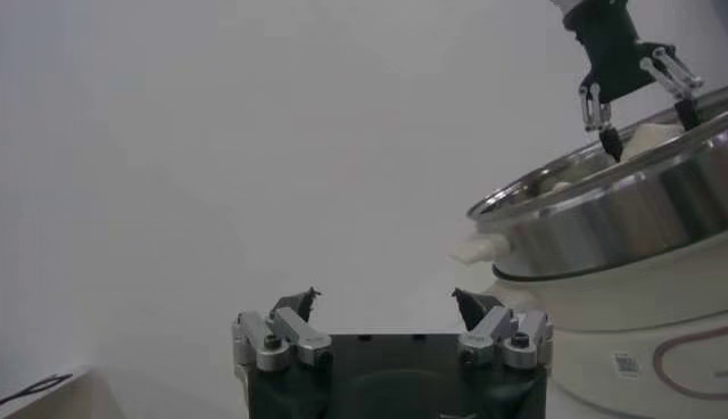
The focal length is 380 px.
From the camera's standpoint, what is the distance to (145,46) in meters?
0.59

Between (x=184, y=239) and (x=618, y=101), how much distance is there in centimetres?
90.2

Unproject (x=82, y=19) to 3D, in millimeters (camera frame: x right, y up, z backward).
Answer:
(-437, 294, -571)

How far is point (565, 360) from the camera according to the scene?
0.32 metres

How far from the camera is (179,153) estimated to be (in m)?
0.60

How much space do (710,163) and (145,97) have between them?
690mm

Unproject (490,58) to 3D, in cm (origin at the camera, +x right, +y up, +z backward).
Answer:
(24.9, 30.4, -74.3)

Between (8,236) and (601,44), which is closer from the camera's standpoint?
(601,44)

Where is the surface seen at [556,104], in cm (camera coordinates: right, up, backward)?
(39.5, 22.1, -76.9)

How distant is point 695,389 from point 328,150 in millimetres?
549

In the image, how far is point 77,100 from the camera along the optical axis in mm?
570

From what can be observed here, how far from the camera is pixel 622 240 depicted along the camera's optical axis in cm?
26.0

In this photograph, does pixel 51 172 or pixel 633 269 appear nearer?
pixel 633 269

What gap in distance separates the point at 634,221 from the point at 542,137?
1.824 feet

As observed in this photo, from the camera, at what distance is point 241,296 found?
0.62m

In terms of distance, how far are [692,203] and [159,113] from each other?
66.6 centimetres

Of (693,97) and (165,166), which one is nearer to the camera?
(693,97)

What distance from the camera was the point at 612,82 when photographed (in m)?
0.40

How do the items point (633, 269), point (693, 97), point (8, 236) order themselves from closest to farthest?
point (633, 269)
point (693, 97)
point (8, 236)

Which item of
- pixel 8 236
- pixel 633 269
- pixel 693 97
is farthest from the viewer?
pixel 8 236

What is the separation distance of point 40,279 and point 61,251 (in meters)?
0.05

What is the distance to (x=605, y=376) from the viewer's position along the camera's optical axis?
0.957ft

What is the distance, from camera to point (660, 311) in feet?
0.84
